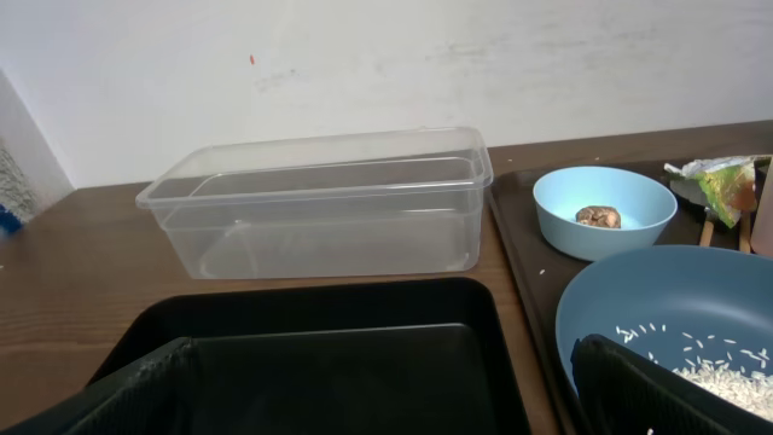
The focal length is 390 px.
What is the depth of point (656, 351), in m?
0.264
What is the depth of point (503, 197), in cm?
46.5
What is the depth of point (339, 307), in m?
0.309
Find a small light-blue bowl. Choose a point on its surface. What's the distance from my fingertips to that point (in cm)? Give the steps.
Where the fingertips would meet: at (385, 357), depth: about 9.5 cm
Small light-blue bowl: at (575, 187), depth: about 40.7 cm
Forward = object depth - fingertip depth = 40.7 - 9.5 = 31.2 cm
Right of the fingertips: about 19.5 cm
Down from the fingertips: about -6.6 cm
Straight-line distance = sqrt(forward^2 + right^2 + down^2) = sqrt(31.2^2 + 19.5^2 + (-6.6)^2) = 37.4 cm
